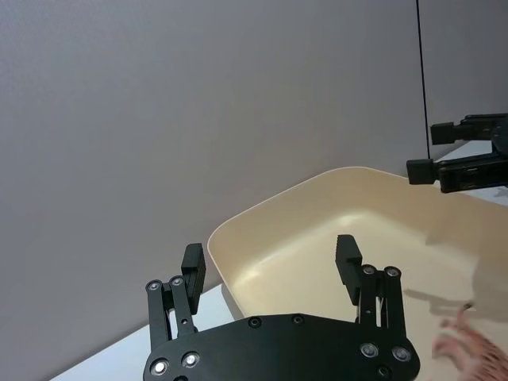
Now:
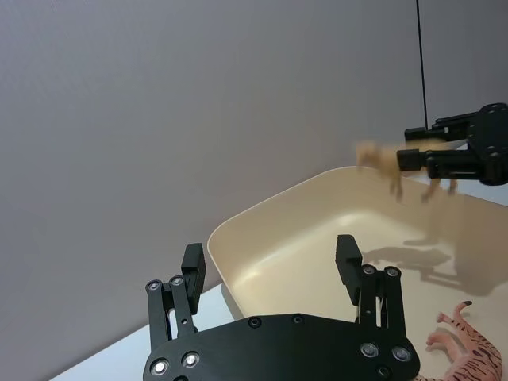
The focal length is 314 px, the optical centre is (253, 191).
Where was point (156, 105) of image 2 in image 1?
[157, 106]
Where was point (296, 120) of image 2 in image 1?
[296, 121]
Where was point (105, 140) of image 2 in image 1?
[107, 140]
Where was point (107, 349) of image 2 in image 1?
[107, 349]
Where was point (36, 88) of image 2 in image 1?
[38, 88]
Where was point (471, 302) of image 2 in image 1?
[470, 306]
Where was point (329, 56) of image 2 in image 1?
[330, 58]
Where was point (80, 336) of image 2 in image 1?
[80, 335]
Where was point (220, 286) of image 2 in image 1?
[220, 286]
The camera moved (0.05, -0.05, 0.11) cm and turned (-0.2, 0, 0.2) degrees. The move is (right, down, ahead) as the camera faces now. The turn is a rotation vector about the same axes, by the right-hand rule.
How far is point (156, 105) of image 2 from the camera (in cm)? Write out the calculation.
Same point in image 1: (157, 106)
Lens distortion: small
Corrected for the turn = (157, 106) rotated by (0.2, 0, -0.2) degrees = (157, 105)
Shift in x = 157 - 156 = 1 px, too small to triangulate
Depth: about 30.5 cm
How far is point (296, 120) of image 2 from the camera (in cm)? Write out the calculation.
Same point in image 1: (296, 121)
Lens distortion: small
Corrected for the turn = (296, 121) rotated by (0.2, 0, -0.2) degrees = (296, 120)
Shift in x = 296 - 296 = 0 px, too small to triangulate
Depth: about 39.4 cm
